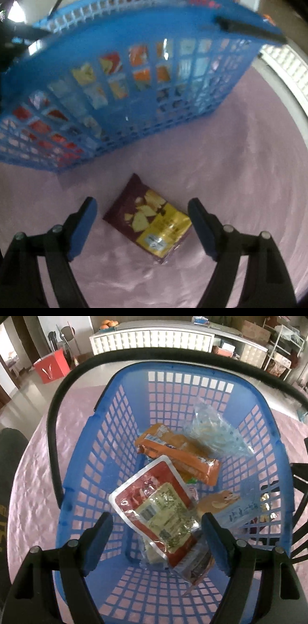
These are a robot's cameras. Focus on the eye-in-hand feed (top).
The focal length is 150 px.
Input: What distance separates the point at [148, 152] from the camera in millimetres?
Output: 147
Input: Please report the distance between the lens and the point at [40, 193]. Measure in millimetres.
Output: 128
Input: In terms of distance to the camera, which is greater: the point at [46, 228] or the point at [79, 249]?
Output: point at [46, 228]
Input: What's the range from the camera to the point at [166, 234] in millimetres?
Output: 117
Input: Estimate how far from the lens the point at [115, 154] is. Measure in millimetres.
Output: 147
Input: distance the point at [46, 228] and the point at [112, 202]
Measure in millimetres.
Output: 92
Input: Range to the point at [112, 202] in millimetres?
Output: 131
